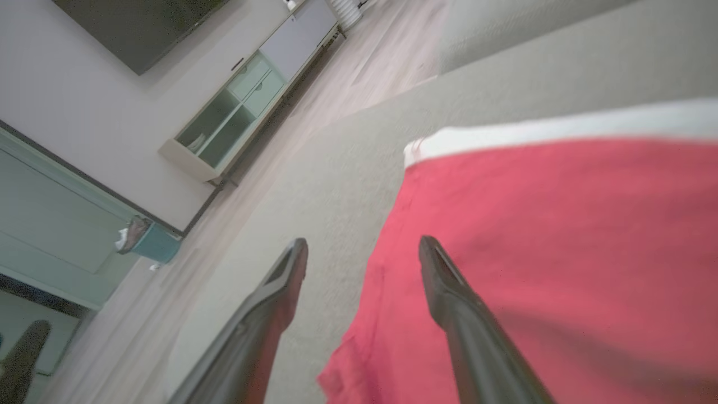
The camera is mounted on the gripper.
What depth would a depth sensor at the camera report for the spot at pixel [102, 89]? Round it.
About 1.7 meters from the camera.
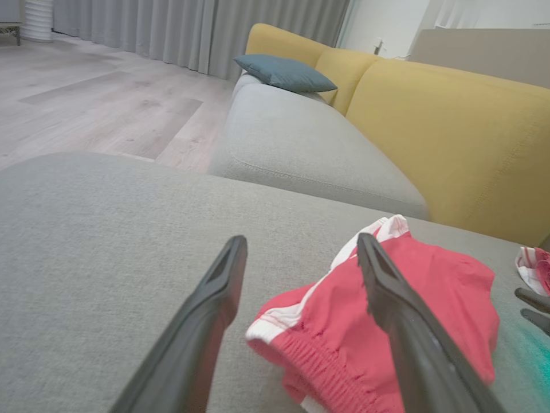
What depth would a depth sensor at the camera report for the garment at pixel [437, 299]? Round it.
About 0.3 meters from the camera.
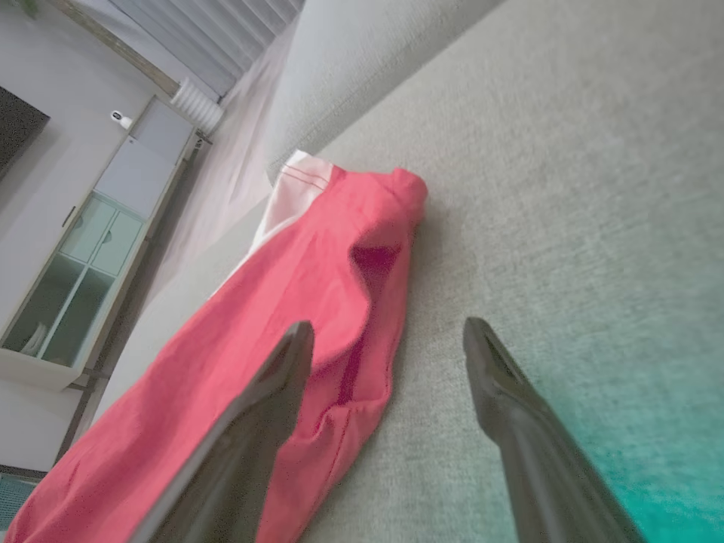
What depth would a depth sensor at the camera report for the garment at pixel [292, 302]? Round it.
About 0.2 meters from the camera.
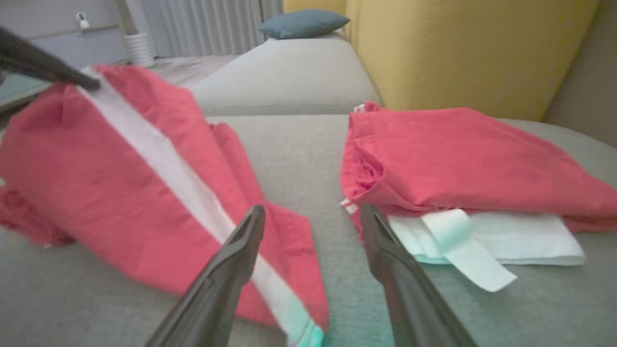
What depth would a depth sensor at the camera report for the blue cushion at pixel [303, 23]? Round it.
About 1.4 meters from the camera.
